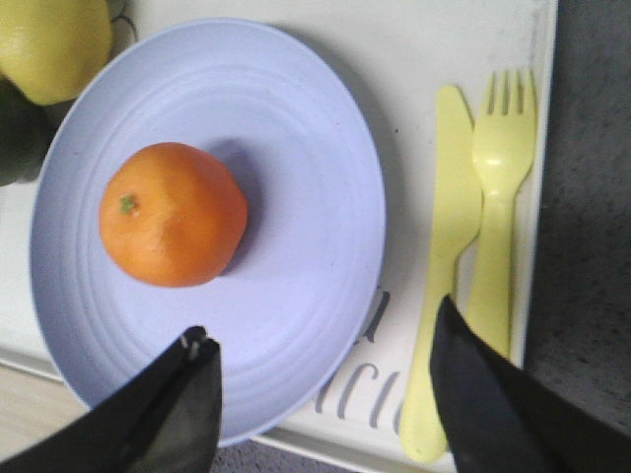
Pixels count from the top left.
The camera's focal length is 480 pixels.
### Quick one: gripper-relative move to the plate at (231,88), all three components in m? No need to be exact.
Left 0.05m / up 0.05m / forward 0.20m

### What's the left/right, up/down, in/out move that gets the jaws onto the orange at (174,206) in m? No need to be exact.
Left 0.07m / up 0.00m / forward 0.11m

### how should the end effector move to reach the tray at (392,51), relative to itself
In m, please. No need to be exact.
Right 0.04m / up 0.07m / forward 0.17m

